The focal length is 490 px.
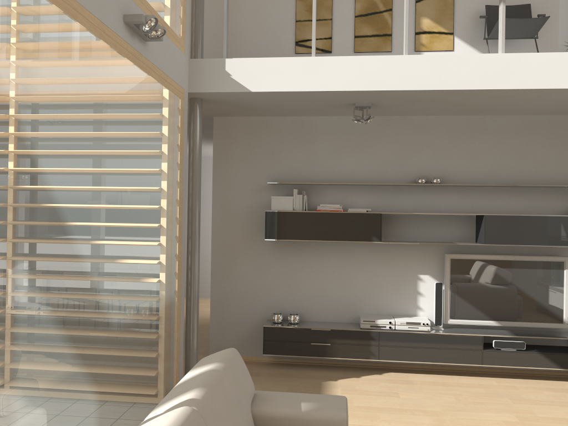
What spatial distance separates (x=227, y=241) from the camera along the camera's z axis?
5478mm

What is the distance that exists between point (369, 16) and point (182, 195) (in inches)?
113

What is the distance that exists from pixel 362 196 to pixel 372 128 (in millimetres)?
732

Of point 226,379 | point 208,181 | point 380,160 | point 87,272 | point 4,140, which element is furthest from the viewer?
point 208,181

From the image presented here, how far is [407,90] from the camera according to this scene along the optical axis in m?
4.19

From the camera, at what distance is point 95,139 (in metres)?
2.75

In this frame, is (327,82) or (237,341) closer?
(327,82)

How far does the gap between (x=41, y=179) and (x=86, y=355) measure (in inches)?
40.4

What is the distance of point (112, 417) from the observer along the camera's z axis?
302 cm

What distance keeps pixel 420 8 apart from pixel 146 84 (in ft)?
10.7

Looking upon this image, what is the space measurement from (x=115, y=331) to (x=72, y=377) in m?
0.50

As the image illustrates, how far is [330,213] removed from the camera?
5.06 metres

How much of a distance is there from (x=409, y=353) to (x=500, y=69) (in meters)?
2.81

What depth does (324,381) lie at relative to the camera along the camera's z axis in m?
4.79

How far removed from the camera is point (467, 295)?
511cm

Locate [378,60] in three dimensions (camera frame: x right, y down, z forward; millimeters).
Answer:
(807, -1311, 4220)

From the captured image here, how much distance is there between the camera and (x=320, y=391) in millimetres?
4515

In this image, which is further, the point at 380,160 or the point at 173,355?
the point at 380,160

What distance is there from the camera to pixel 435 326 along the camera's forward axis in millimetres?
5133

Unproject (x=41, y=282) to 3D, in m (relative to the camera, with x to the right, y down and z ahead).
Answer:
(-1.12, 0.32, 2.27)

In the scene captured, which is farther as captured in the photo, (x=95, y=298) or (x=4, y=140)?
(x=95, y=298)

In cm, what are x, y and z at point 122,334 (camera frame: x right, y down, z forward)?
(-103, 78, 315)

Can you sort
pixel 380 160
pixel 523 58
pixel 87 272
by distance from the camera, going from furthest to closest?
pixel 380 160, pixel 523 58, pixel 87 272
